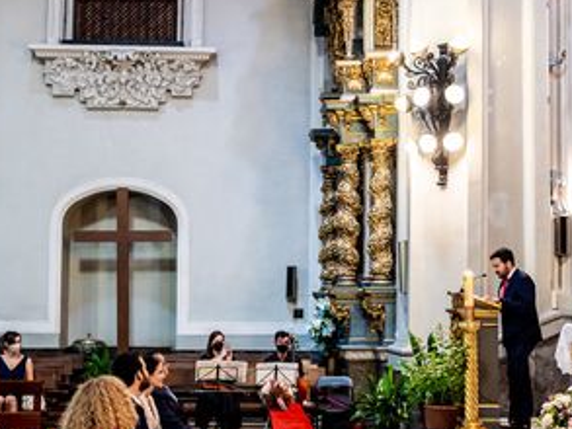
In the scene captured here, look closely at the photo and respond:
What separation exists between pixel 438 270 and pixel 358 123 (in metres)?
2.98

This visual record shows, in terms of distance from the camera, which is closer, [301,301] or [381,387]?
[381,387]

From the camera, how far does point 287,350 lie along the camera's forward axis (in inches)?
477

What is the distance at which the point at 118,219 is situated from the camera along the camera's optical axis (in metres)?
14.4

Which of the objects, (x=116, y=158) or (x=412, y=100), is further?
(x=116, y=158)

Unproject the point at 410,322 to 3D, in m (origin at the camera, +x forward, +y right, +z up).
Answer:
(11.28, 1.49, -1.30)

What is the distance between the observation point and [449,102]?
1049 cm

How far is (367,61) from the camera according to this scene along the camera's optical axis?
1266 cm

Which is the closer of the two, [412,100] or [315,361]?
[412,100]

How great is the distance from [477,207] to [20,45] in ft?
26.6

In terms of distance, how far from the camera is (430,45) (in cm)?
1100

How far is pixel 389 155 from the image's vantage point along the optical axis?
1302 centimetres

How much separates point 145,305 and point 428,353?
6.86 m

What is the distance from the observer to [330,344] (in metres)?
12.8

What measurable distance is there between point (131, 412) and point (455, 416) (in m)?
4.82

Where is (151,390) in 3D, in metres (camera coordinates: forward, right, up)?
(6.49, -0.94, -1.23)

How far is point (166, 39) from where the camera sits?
15027mm

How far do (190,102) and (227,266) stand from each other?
2651 millimetres

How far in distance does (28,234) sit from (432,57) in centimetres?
719

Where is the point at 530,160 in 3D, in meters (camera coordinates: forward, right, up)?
(10.38, 2.66, 0.58)

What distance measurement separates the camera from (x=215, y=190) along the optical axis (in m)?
14.8
